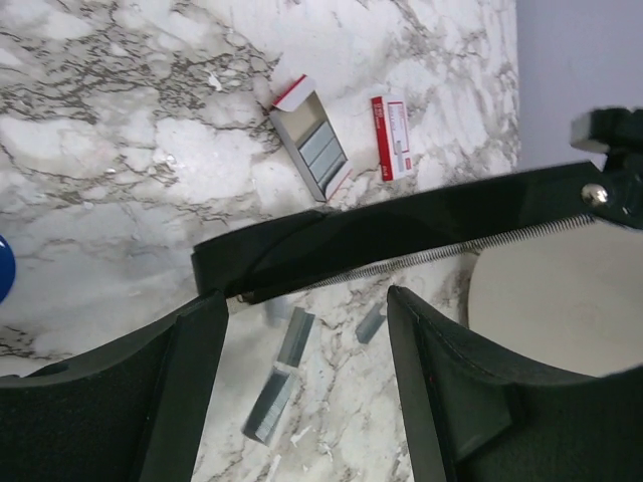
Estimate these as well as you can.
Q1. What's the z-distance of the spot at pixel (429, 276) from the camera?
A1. It's about 41.2 cm away.

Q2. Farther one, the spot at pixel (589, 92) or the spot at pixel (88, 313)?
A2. The spot at pixel (589, 92) is further.

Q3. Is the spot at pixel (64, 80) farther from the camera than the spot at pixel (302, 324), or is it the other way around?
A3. The spot at pixel (302, 324), by depth.

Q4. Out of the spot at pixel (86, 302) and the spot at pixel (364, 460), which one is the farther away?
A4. Looks like the spot at pixel (364, 460).

